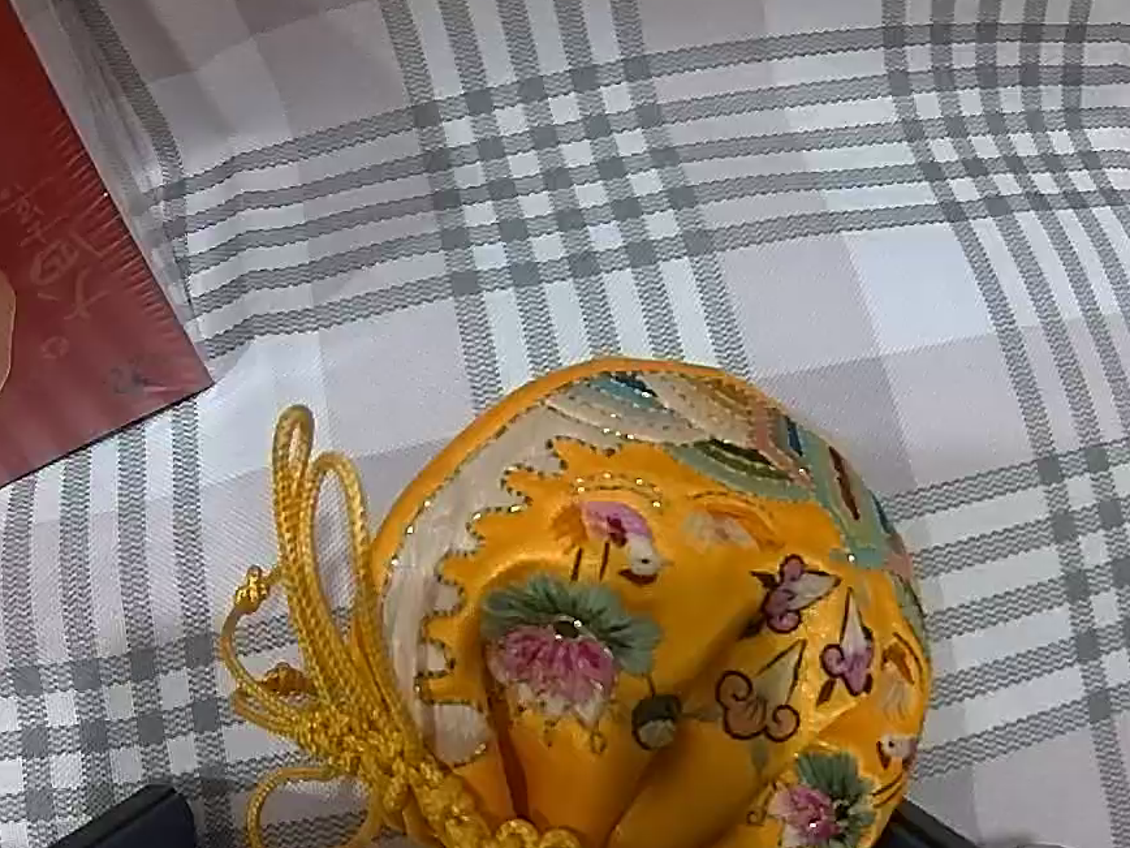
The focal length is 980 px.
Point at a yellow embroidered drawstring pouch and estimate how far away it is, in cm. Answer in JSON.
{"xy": [625, 663], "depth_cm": 9.9}
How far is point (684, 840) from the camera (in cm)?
10.3
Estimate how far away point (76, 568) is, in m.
0.149
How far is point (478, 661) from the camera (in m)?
0.104
